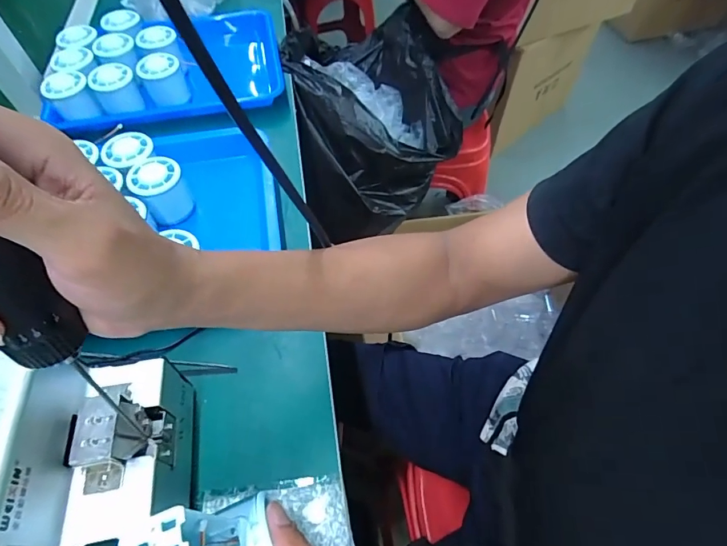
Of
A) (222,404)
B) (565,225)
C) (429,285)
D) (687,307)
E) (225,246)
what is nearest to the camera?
(687,307)

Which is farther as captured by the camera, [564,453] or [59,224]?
[564,453]

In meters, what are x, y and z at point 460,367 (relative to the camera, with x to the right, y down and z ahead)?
(0.138, 0.134, 0.607)

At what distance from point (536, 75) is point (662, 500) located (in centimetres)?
151.8

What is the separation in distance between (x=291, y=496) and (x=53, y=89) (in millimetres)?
590

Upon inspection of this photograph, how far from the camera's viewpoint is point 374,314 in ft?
1.017

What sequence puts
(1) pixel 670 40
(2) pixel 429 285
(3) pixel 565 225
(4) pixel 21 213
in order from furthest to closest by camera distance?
(1) pixel 670 40 → (2) pixel 429 285 → (3) pixel 565 225 → (4) pixel 21 213

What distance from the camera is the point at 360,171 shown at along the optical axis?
0.766 metres

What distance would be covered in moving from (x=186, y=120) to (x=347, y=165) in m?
0.267

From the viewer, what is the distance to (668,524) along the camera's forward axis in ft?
0.675

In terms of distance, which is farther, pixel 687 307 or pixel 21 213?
pixel 687 307

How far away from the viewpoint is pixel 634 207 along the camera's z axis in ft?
0.793

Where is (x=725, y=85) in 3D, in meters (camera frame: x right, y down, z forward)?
(0.178, -0.092, 0.210)

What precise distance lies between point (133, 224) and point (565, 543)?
325 millimetres

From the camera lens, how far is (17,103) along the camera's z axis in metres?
0.589

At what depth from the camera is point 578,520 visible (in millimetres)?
270

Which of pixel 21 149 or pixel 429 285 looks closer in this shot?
pixel 21 149

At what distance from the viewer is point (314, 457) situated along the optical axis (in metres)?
0.372

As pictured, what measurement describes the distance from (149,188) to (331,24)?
177.7cm

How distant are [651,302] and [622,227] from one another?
46 mm

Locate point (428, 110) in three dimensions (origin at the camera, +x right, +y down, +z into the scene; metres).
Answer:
(0.125, -0.314, 0.826)

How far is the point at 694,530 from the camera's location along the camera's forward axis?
194 millimetres

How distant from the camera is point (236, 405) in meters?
0.401
